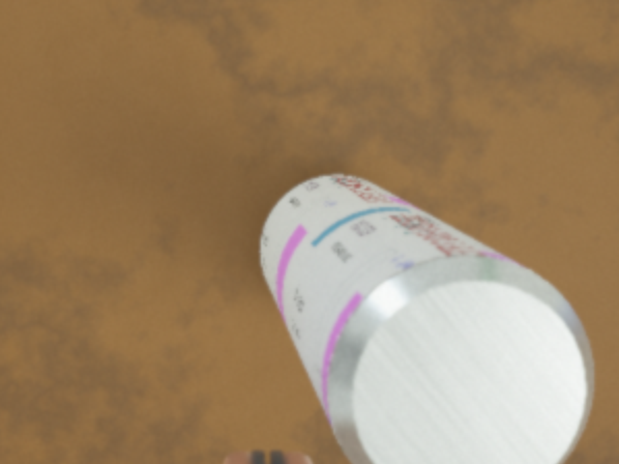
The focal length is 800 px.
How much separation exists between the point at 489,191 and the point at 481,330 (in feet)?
0.47

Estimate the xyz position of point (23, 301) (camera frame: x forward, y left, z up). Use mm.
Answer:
(278, 101, -25)

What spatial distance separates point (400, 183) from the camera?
0.29m

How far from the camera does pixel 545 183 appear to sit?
0.30m

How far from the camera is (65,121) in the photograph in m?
0.27

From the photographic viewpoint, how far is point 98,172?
27.4 cm

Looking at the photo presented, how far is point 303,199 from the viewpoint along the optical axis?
25.9 cm

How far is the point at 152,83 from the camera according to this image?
271mm

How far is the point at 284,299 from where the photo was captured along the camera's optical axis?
0.730ft

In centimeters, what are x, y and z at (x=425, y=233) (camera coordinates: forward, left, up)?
(18.3, -2.5, 0.0)

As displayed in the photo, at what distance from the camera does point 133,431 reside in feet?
0.96
